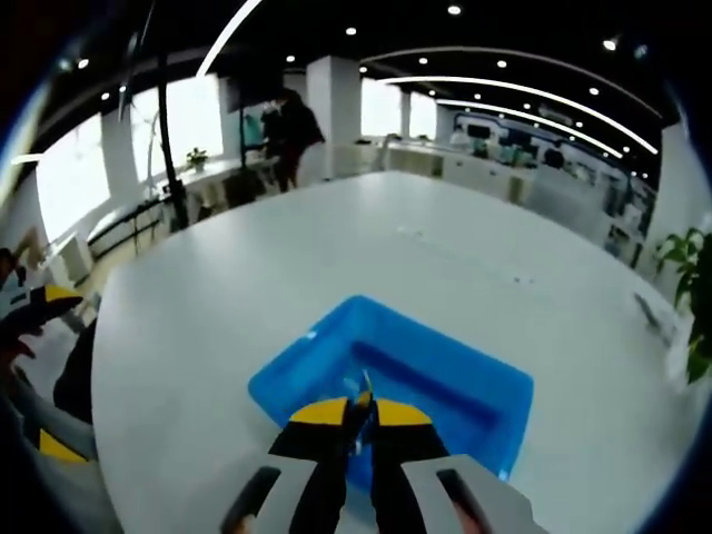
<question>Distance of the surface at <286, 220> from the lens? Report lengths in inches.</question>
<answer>Approx. 19.7 inches.</answer>
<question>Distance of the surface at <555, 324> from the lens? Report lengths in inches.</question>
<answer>Approx. 9.6 inches.</answer>
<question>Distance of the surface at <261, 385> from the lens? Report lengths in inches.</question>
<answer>Approx. 5.4 inches.</answer>
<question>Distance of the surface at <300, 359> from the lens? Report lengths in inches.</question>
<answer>Approx. 6.7 inches.</answer>
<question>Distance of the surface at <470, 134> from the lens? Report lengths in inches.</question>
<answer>Approx. 148.8 inches.</answer>
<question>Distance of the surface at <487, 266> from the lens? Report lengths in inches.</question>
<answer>Approx. 14.0 inches.</answer>
